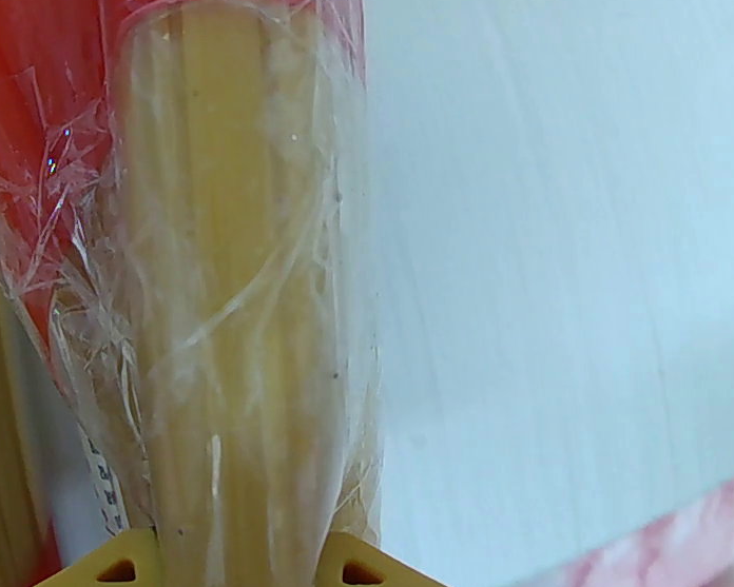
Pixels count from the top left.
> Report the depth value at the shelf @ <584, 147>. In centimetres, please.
About 18.5 cm.
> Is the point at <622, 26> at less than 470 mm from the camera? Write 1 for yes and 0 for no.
1
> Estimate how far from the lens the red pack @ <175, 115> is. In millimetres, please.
About 55 mm.
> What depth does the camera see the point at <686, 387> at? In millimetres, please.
About 186 mm.
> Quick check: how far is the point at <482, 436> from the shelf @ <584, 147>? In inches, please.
About 3.2 in.
